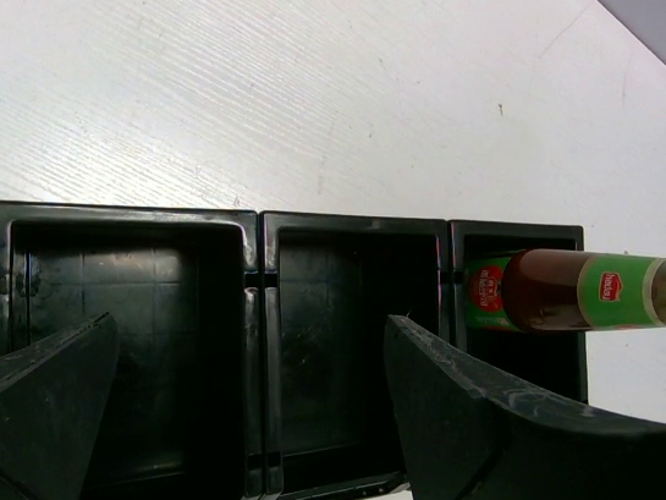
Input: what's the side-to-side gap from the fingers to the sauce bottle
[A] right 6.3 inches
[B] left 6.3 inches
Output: [A] right 6.3 inches
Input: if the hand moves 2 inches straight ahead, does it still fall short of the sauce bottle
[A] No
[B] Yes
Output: [B] Yes
